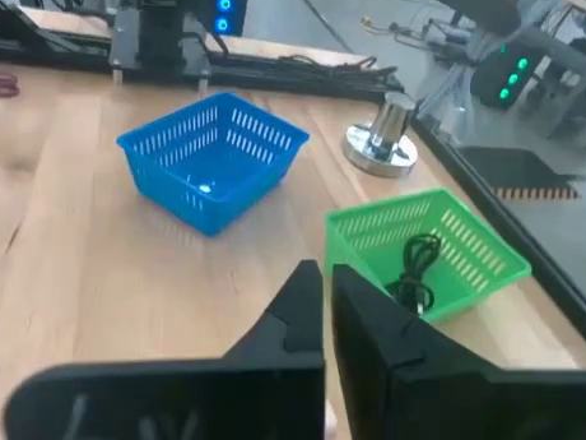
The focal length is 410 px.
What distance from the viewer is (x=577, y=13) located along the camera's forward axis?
2.95m

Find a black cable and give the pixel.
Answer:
(414, 269)

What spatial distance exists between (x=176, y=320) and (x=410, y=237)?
0.24 metres

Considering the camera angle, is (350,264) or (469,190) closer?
(350,264)

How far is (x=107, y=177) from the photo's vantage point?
392 mm

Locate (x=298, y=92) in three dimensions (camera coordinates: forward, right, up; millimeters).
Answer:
(620, 9, 192)

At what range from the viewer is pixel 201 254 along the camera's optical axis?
1.150ft

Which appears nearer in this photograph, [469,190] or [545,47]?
[469,190]

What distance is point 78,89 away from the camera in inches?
19.34

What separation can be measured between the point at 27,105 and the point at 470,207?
52.1 cm

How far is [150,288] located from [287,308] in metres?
0.26

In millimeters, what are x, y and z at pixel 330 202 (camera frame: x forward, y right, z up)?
(445, 41, 19)

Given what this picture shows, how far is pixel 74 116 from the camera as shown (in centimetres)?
45.1

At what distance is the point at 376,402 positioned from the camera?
0.218 feet

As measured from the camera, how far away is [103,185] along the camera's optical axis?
382mm

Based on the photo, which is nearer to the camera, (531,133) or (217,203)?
(217,203)

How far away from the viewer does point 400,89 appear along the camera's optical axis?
67.4 cm

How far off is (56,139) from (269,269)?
258mm
